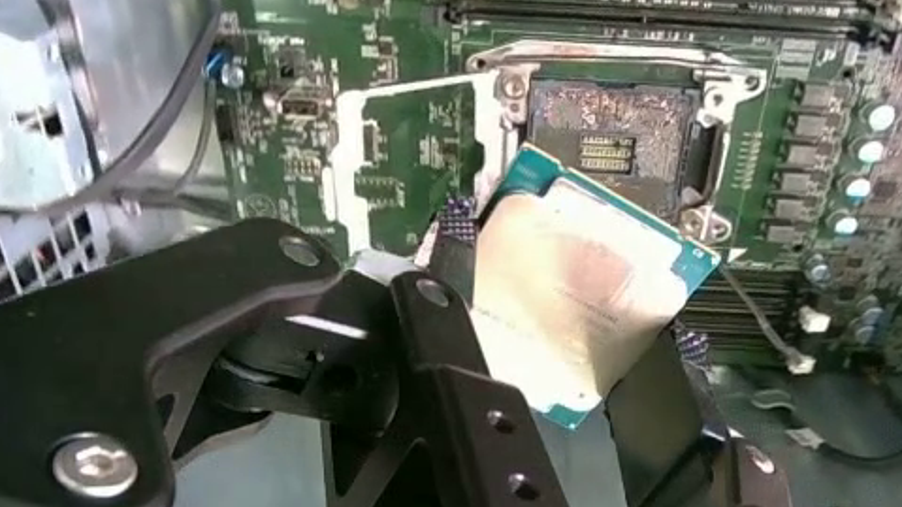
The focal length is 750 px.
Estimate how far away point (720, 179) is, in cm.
27.7
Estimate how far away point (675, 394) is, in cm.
13.9
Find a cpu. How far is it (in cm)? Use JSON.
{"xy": [588, 279], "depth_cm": 14.4}
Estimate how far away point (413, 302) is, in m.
0.107
